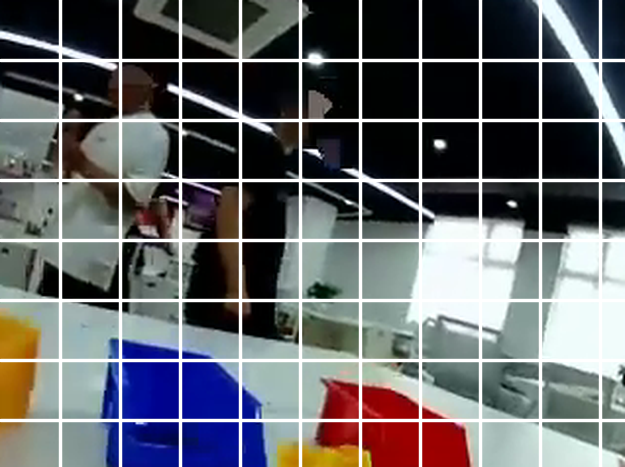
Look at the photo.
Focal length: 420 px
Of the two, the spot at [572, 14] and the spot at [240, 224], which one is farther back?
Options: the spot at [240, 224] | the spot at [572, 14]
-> the spot at [572, 14]
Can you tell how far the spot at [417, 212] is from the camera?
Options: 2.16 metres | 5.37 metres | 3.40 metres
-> 5.37 metres
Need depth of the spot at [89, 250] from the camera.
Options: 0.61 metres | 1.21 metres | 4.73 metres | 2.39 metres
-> 1.21 metres
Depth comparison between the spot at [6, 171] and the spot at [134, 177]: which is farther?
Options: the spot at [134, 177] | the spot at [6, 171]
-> the spot at [6, 171]
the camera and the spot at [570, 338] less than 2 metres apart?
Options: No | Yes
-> No
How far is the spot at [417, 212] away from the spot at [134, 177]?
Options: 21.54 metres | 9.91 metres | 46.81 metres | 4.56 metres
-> 4.56 metres
